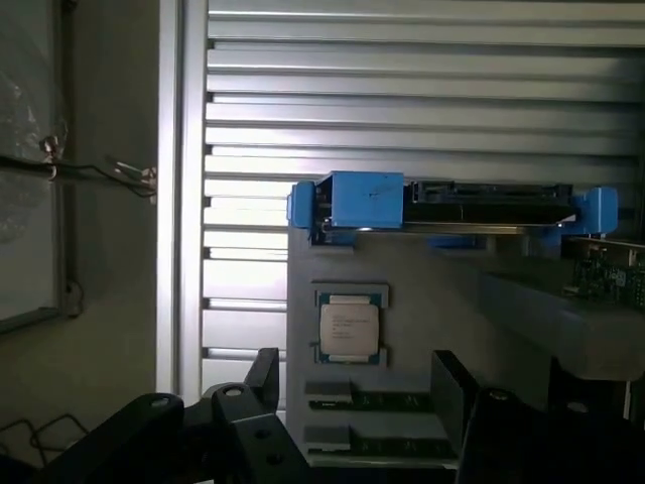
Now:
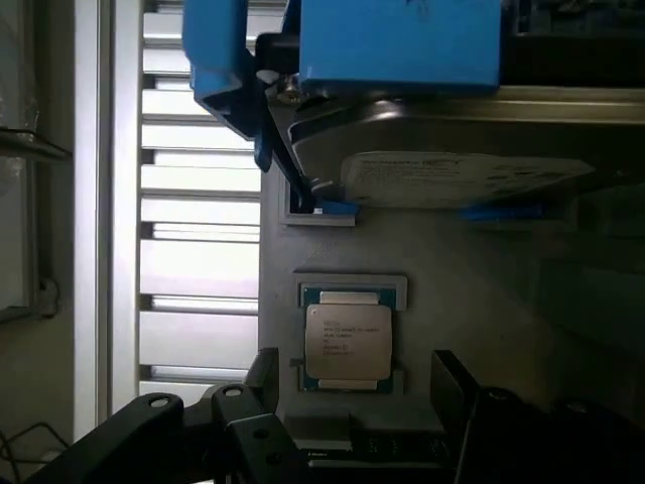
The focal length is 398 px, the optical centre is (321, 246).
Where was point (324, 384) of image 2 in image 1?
[332, 358]
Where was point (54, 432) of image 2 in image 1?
[78, 422]
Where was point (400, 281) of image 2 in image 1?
[384, 288]
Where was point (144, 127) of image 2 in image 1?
[206, 181]
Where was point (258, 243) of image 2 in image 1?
[286, 262]
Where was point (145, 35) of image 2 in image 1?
[207, 117]
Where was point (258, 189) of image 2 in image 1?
[286, 224]
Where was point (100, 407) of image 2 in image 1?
[173, 381]
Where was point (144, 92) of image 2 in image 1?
[206, 156]
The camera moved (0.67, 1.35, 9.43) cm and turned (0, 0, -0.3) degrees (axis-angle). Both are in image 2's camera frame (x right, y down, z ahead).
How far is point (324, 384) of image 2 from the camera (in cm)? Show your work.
Same point in image 1: (332, 358)
Lens distortion: small
Corrected for the turn = (332, 358) rotated by (0, 0, 0.3) degrees = (331, 358)
Parallax in y = 358 − 384 = -26 px
Pixels from centre = 358 − 246 = 112 px
Depth = (focal length × move down − pixels from centre × move ahead) ÷ parallax = (398 × 1.35 − 112 × 9.43) ÷ (-26) = (537.3 − 1056.16) ÷ (-26) = -518.86 ÷ (-26) = 20.0 cm
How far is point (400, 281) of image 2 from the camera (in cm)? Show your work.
Same point in image 1: (384, 288)
Lens distortion: small
Corrected for the turn = (384, 288) rotated by (0, 0, 0.3) degrees = (384, 288)
Parallax in x = 384 − 400 = -16 px
Pixels from centre = 384 − 321 = 63 px
Depth = (focal length × move right − pixels from centre × move ahead) ÷ parallax = (398 × 0.67 − 63 × 9.43) ÷ (-16) = (266.66 − 594.09) ÷ (-16) = -327.43 ÷ (-16) = 20.5 cm
